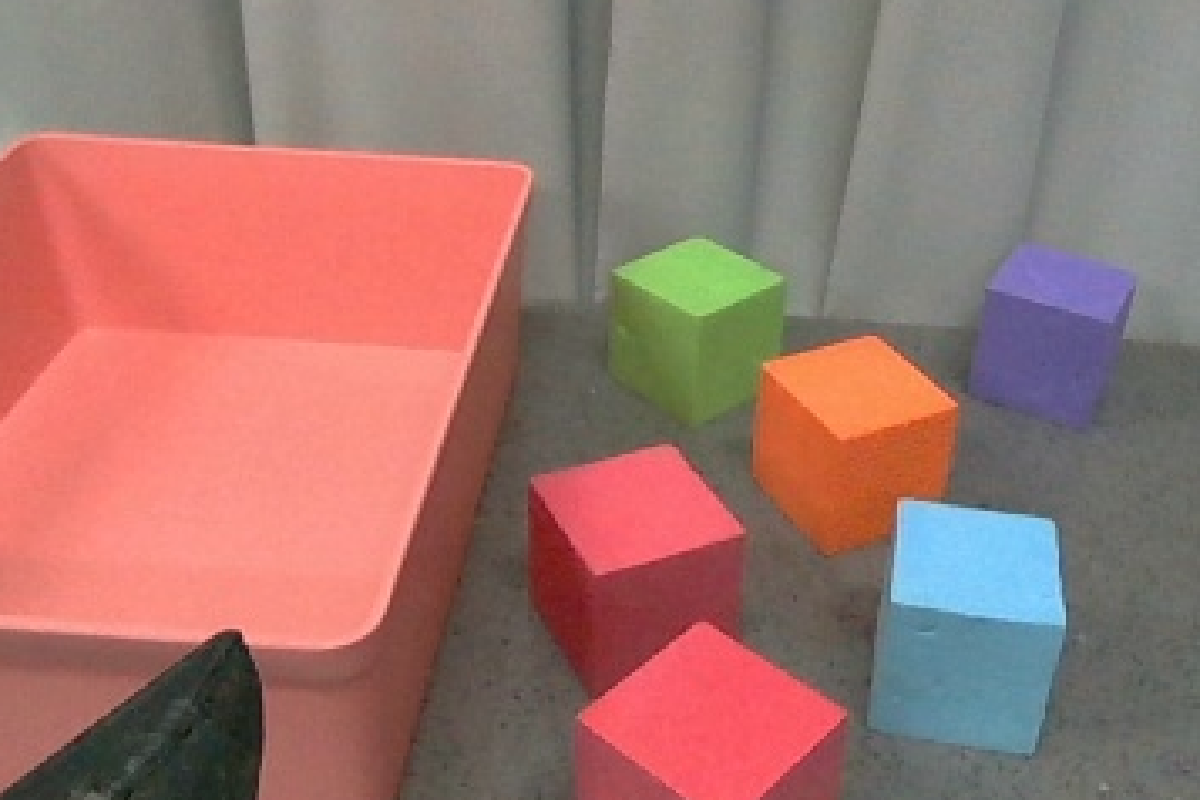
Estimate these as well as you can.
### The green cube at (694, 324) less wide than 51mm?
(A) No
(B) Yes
A

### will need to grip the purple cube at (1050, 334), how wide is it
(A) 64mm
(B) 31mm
A

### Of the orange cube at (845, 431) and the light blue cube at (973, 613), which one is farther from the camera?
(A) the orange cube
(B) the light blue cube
A

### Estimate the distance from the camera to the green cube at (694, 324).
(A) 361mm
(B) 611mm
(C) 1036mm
B

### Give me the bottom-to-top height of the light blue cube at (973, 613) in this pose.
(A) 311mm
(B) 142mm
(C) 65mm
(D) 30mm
C

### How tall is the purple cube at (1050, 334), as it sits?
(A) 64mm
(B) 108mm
A

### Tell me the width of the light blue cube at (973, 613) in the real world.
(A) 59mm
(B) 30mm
A

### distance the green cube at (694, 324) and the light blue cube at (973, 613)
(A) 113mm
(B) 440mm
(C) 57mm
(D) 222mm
D

